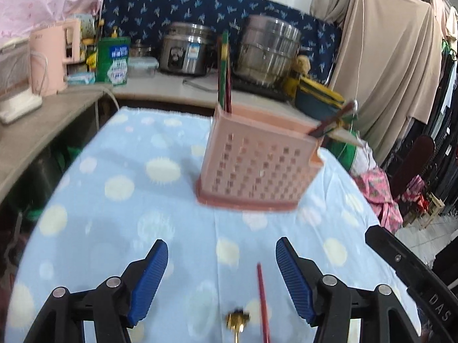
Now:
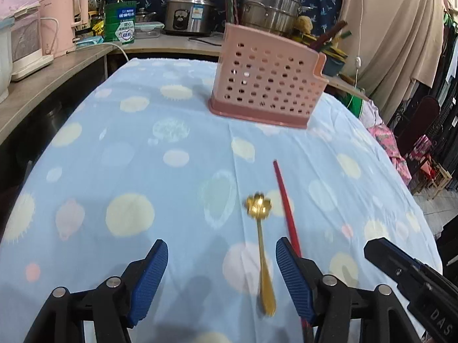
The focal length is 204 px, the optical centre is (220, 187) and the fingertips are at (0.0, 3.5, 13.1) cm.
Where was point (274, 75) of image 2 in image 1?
[266, 166]
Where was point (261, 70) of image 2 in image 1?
[252, 162]
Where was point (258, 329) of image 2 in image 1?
out of view
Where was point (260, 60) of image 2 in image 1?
[252, 152]
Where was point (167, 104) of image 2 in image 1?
[153, 191]
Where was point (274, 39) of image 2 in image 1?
[267, 132]
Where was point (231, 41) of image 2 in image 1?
[221, 133]
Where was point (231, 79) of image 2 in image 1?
[219, 172]
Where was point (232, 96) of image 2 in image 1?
[220, 188]
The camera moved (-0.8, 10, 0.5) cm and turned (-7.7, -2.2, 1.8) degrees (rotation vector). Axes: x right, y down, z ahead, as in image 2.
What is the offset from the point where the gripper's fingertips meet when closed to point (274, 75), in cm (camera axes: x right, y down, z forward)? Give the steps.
Match in image 1: (266, 166)
Lens distortion: too large to triangulate
Depth ≈ 26.0 cm
Right of the camera ≈ 8.0 cm
Down from the camera ≈ -16.6 cm
Offset = (right, down, depth) - fingertips = (8.0, -16.6, 26.0) - (0.0, 3.5, 13.1) = (8.0, -20.1, 12.9) cm
Is that point where the fingertips would close? no
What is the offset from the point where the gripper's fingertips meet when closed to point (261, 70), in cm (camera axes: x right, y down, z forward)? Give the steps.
Match in image 1: (252, 162)
Lens distortion: too large to triangulate
Depth ≈ 25.6 cm
Right of the camera ≈ 5.9 cm
Down from the camera ≈ -16.9 cm
Offset = (right, down, depth) - fingertips = (5.9, -16.9, 25.6) - (0.0, 3.5, 13.1) = (5.9, -20.4, 12.5) cm
Is that point where the fingertips would close? no
